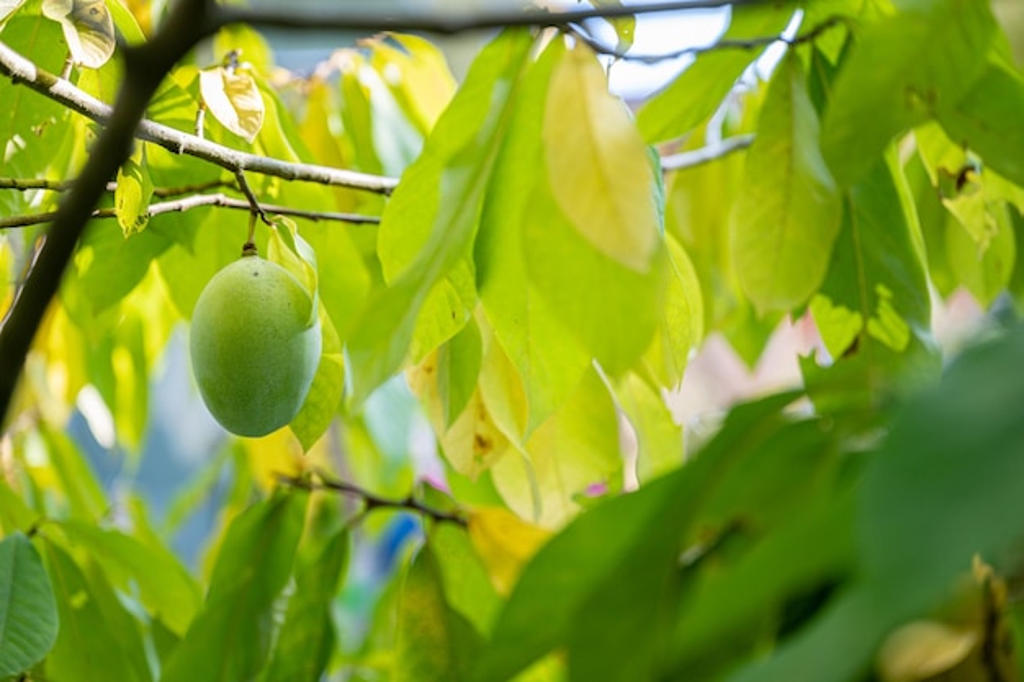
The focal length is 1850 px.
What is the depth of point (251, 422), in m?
1.028
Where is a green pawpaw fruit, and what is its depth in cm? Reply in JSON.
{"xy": [254, 345], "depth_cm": 100.5}
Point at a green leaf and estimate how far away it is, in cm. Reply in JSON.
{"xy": [507, 262], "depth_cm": 92.5}
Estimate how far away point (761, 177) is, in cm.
95.0
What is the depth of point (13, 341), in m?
0.698
